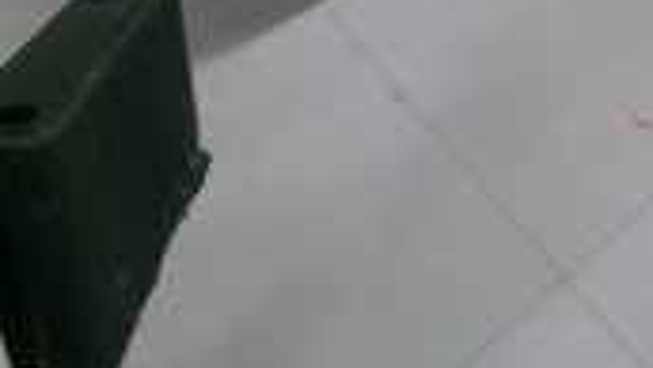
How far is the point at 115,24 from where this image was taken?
0.093 metres

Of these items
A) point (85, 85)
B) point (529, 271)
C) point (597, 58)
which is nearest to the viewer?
point (85, 85)

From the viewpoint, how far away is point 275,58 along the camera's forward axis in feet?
0.571

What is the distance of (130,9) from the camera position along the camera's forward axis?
0.095 metres

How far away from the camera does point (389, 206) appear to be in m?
0.162

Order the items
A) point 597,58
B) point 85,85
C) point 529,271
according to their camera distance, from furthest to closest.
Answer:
1. point 597,58
2. point 529,271
3. point 85,85

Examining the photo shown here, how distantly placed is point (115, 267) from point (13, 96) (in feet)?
0.063

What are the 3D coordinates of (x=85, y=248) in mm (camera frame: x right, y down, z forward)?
(-22, 6, 81)

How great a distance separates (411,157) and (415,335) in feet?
0.117

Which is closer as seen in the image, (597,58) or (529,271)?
(529,271)

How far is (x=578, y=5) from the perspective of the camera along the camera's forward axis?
184 mm

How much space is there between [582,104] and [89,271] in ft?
0.402

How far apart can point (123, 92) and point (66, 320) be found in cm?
2.3

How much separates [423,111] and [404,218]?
24mm

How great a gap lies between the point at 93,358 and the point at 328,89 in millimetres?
97

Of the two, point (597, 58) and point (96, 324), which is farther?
point (597, 58)

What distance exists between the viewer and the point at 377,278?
0.513ft

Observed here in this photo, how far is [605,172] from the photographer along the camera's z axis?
16.7 cm

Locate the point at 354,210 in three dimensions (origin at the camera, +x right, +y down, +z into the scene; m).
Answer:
(0.006, 0.005, 0.161)

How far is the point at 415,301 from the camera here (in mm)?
155

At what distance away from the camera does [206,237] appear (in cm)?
15.8

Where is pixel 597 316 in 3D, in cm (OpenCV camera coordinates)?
(5.2, 2.5, 15.5)

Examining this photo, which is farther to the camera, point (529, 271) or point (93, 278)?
point (529, 271)
